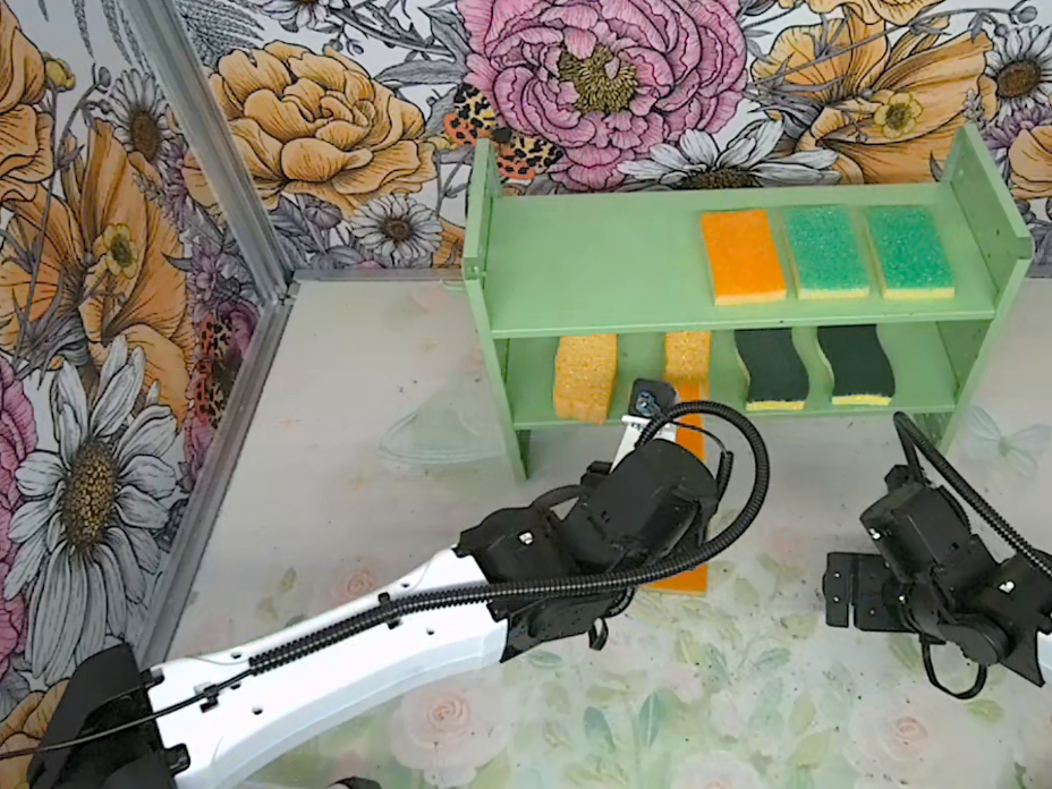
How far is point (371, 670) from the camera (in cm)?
46.7
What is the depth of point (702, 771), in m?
0.817
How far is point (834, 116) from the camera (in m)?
1.093
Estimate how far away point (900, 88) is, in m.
1.067
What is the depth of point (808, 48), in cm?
102.7
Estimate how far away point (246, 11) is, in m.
0.983
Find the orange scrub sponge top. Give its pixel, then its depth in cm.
(746, 268), 84.2 cm
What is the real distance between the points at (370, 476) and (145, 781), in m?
0.643
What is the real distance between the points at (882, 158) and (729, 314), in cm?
45.3
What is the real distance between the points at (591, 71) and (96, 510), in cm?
72.3
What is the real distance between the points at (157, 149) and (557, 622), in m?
0.801
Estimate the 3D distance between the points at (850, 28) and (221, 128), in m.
0.783
